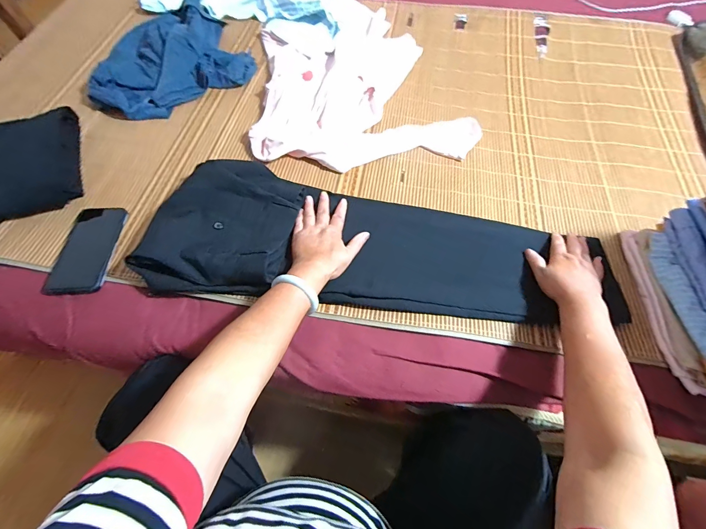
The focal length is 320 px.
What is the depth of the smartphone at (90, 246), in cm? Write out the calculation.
Edge pixels: (111, 208), (68, 295)
Real size parallel to the image plane ≈ 16.4 cm
Size in the image = √((111 - 68)² + (295 - 208)²) = 97 px
Distance from the camera = focal length × real size / size in the image = 320 × 16.4 / 97 = 54.1 cm
